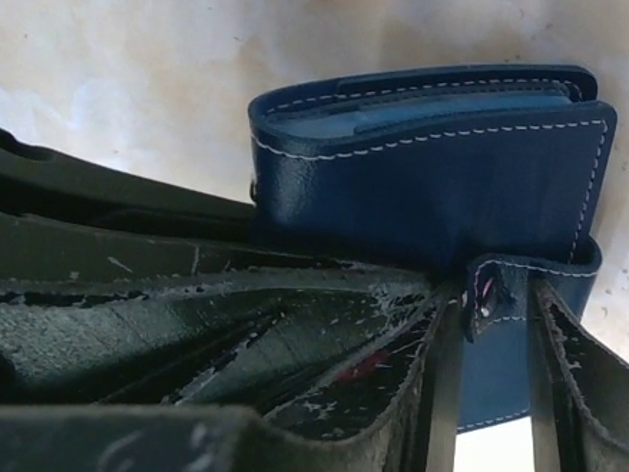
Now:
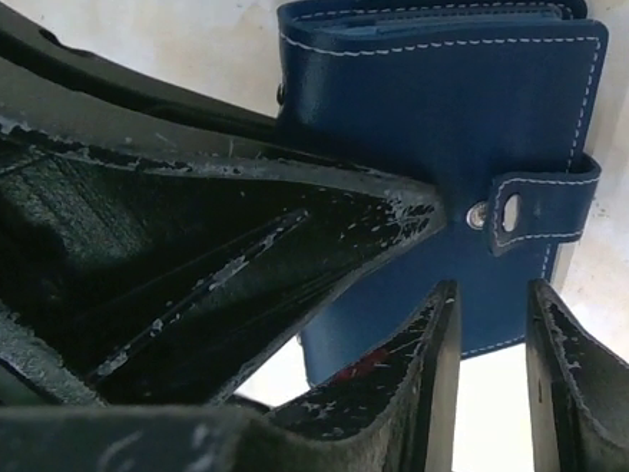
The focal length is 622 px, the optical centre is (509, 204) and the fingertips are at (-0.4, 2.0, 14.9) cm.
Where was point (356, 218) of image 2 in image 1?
[338, 314]
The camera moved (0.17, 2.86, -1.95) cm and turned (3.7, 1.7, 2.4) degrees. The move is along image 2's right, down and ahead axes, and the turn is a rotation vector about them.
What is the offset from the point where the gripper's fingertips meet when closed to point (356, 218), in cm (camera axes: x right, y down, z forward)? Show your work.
Same point in image 1: (338, 314)
Lens distortion: small
With the camera's turn undone = (338, 314) rotated by (-3.7, -1.7, -2.4) degrees = (321, 365)
Shift in y = 365 - 218 = 147 px
Pixels from centre = 365 - 204 = 161 px
Depth = (focal length * move down - pixels from centre * move ahead) / shift = (622 * 2.86 - 161 * (-1.95)) / 147 = (1778.92 - (-313.95)) / 147 = 2092.87 / 147 = 14.2 cm
Right of the camera = (x - centre x) * depth / focal length = (356 - 509) * 14.2 / 622 = -3.5 cm
Down from the camera = (y - centre y) * depth / focal length = (218 - 204) * 14.2 / 622 = 0.3 cm
From the fingertips = (right, down, depth) - fingertips = (-3.5, 0.3, 14.2) - (-0.4, 2.0, 14.9) = (-3.1, -1.7, -0.7) cm
Between the fingers? maybe
